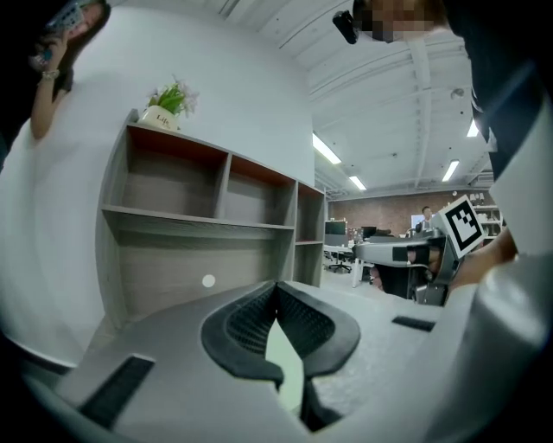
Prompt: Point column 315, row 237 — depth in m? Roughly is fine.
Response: The camera is 0.75 m from point column 315, row 237.

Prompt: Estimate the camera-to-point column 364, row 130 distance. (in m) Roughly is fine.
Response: Point column 364, row 130 sits about 2.03 m away.

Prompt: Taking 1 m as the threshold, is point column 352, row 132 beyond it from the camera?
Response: yes

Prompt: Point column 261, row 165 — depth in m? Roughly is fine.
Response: The depth is 0.45 m.

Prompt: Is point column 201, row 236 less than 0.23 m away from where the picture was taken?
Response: no

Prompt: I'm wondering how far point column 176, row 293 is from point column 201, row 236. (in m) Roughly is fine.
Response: Around 0.23 m.

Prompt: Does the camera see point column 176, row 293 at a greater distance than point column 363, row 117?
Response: no

